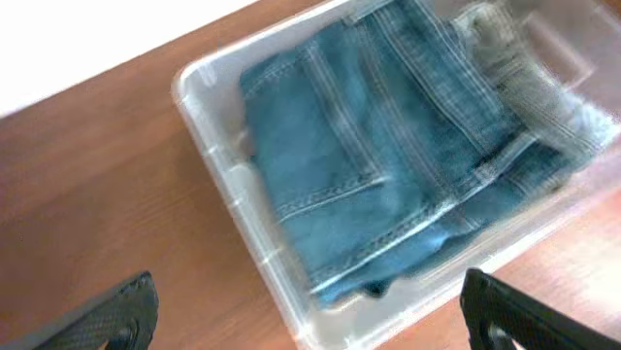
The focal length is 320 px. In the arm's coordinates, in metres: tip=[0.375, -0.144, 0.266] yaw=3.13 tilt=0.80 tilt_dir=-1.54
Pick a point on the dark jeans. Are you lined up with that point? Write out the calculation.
Dark jeans: at (378, 165)
Where the gripper would land if it went straight down: (317, 287)
Gap right in the picture: about 0.050 m
Gap up in the picture: about 0.095 m
Picture right, in the arm's axes = (cos(yaw), sin(yaw)) = (cos(3.13), sin(3.13)) = (-1.000, 0.012)
Picture up, in the arm's axes = (-sin(yaw), cos(yaw)) = (-0.012, -1.000)
Move = gap right * picture right + gap up * picture up = 0.050 * (-1.000, 0.012) + 0.095 * (-0.012, -1.000) = (-0.051, -0.094) m
New position = tip + move = (0.375, -0.144) + (-0.051, -0.094) = (0.324, -0.238) m
Length of the move = sqrt((-0.051)^2 + (-0.094)^2) = 0.107 m
Lined up (within 0.02 m)? 0.107 >= 0.02, so no
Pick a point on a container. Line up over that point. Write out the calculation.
Container: at (209, 146)
Where the gripper would land if it went straight down: (317, 287)
Gap right in the picture: about -0.092 m
Gap up in the picture: about 0.111 m
Picture right, in the arm's axes = (cos(yaw), sin(yaw)) = (cos(3.13), sin(3.13)) = (-1.000, 0.012)
Picture up, in the arm's axes = (-sin(yaw), cos(yaw)) = (-0.012, -1.000)
Move = gap right * picture right + gap up * picture up = -0.092 * (-1.000, 0.012) + 0.111 * (-0.012, -1.000) = (0.091, -0.112) m
New position = tip + move = (0.375, -0.144) + (0.091, -0.112) = (0.466, -0.256) m
Length of the move = sqrt(0.091^2 + (-0.112)^2) = 0.144 m
Lined up before moving (within 0.02 m)? 0.144 >= 0.02, so no
